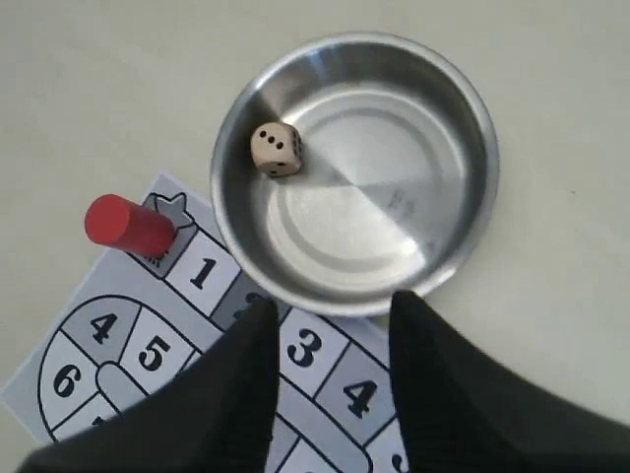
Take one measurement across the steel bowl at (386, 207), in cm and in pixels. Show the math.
Actual size ~ 17.5 cm
Opposite edges: (224, 236), (487, 111)
Size in the image = sqrt((487 - 224)**2 + (236 - 111)**2) = 291 px
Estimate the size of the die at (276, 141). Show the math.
Actual size ~ 3.8 cm
Opposite edges: (276, 122), (276, 176)
Size in the image = 176 - 122 = 54 px
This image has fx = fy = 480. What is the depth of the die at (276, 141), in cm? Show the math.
Depth = focal length * actual size / size in the image = 480 * 3.8 / 54 = 33.8 cm
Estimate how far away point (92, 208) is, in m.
0.323
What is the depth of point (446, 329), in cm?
9.5
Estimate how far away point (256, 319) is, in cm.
10.1
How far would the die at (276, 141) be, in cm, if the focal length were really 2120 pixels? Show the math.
Depth = focal length * actual size / size in the image = 2120 * 3.8 / 54 = 149.2 cm
